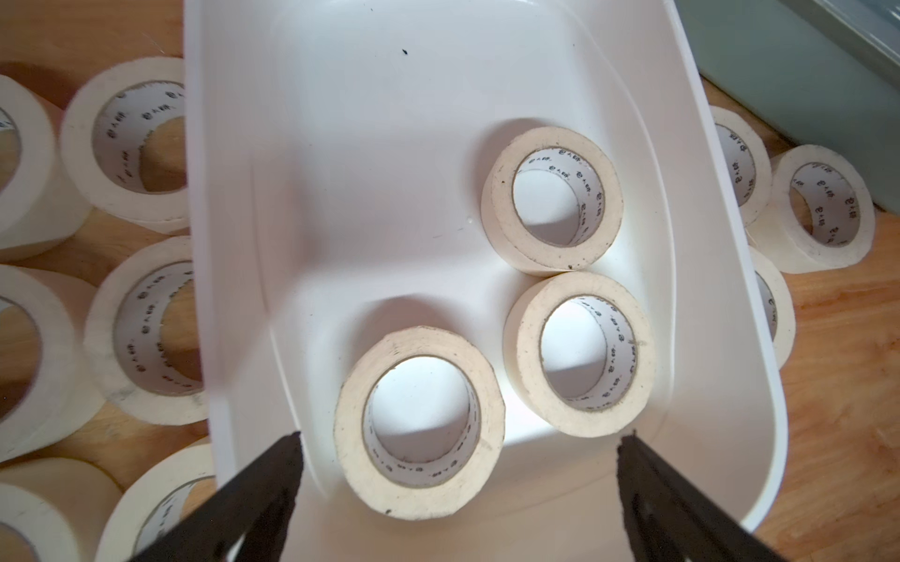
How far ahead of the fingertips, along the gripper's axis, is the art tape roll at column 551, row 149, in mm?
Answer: 214 mm
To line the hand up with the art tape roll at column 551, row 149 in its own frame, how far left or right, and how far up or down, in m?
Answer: 0.08 m right and 0.06 m up
